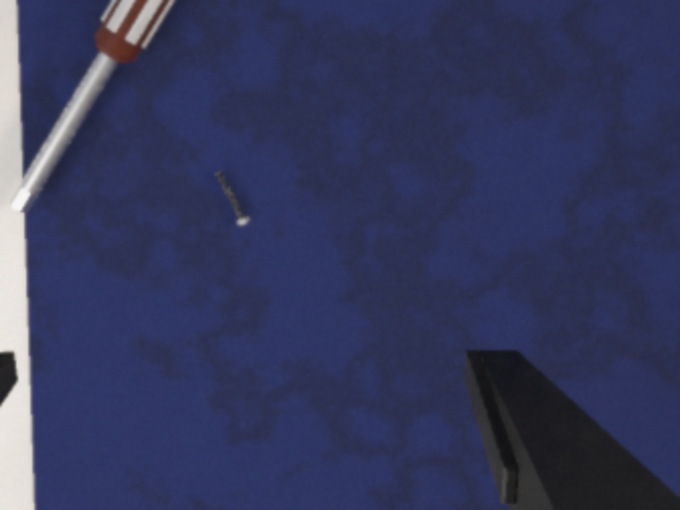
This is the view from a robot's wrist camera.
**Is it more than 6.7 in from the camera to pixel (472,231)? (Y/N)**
Y

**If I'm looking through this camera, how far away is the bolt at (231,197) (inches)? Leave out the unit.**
13.8

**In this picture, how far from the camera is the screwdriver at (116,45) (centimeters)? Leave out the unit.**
31.7

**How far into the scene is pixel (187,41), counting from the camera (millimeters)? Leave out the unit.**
334

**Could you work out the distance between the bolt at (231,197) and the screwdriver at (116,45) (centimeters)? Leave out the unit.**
7.7

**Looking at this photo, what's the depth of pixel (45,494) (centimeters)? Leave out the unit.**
39.5

